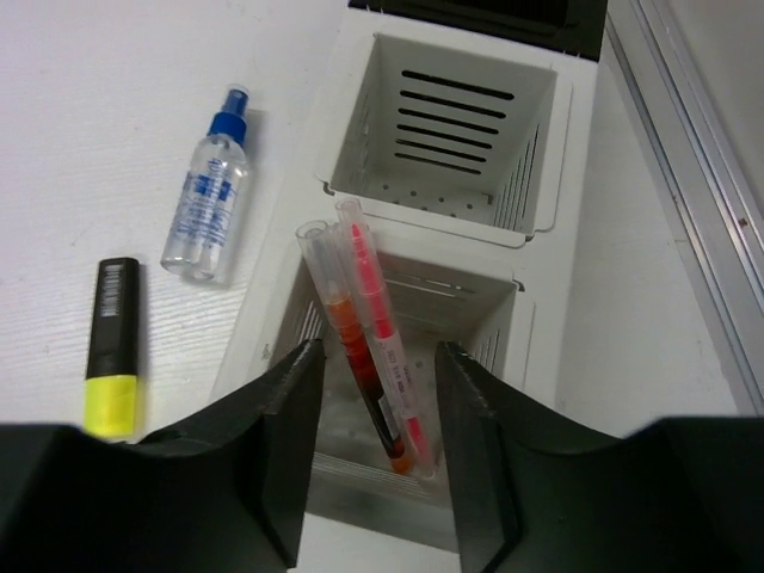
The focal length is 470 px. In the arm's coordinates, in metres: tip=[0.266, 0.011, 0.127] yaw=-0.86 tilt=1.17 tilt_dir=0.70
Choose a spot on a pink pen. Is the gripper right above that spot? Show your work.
Pink pen: pixel (367, 271)
Spot straight below the gripper: (377, 364)
Offset right in the picture ~ -0.003 m
Offset up in the picture ~ 0.025 m
Picture right, in the arm's axes = (cos(yaw), sin(yaw)) = (cos(-0.86), sin(-0.86)) = (0.652, -0.758)
Picture up, in the arm's axes = (-sin(yaw), cos(yaw)) = (0.758, 0.652)
Move = offset right * picture right + offset up * picture up = -0.003 * (0.652, -0.758) + 0.025 * (0.758, 0.652) = (0.017, 0.019) m
New position = tip + move = (0.266, 0.011) + (0.017, 0.019) = (0.283, 0.030) m
Length of the move = sqrt(0.017**2 + 0.019**2) = 0.025 m
Lined up (within 0.02 m)? 0.025 >= 0.02, so no
